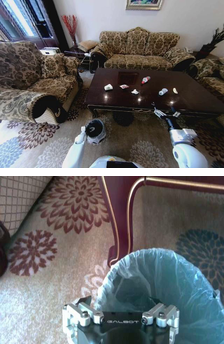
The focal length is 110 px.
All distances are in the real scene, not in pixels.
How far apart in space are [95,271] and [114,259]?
0.348 ft

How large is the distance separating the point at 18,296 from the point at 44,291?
4.03 inches

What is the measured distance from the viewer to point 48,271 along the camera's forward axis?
53.3cm

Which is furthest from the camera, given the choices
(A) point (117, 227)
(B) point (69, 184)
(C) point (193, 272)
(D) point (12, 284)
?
(B) point (69, 184)

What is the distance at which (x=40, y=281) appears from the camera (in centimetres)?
50.9

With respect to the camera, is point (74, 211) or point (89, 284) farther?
point (74, 211)

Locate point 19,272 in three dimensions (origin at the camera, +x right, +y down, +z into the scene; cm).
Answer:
(-43.5, 3.7, 52.7)

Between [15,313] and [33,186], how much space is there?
1.694ft

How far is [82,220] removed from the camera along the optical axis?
0.70 metres

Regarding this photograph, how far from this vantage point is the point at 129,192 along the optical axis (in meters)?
0.32

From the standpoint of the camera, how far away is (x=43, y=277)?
0.52 m

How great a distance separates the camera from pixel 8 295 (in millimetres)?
474

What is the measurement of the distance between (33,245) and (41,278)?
0.18 metres

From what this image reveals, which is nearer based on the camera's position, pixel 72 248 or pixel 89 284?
pixel 89 284

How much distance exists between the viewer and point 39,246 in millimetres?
596

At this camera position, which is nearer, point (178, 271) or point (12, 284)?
point (178, 271)

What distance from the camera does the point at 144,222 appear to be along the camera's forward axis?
0.73 metres

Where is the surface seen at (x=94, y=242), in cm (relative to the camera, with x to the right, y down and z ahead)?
(-10.4, -7.7, 62.5)

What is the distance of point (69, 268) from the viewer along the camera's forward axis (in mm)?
541

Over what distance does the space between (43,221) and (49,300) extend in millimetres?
407

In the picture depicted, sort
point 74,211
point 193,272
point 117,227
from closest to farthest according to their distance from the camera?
point 193,272, point 117,227, point 74,211

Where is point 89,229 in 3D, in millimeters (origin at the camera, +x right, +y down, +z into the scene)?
(-142, -143, 671)

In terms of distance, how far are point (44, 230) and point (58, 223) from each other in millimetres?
81
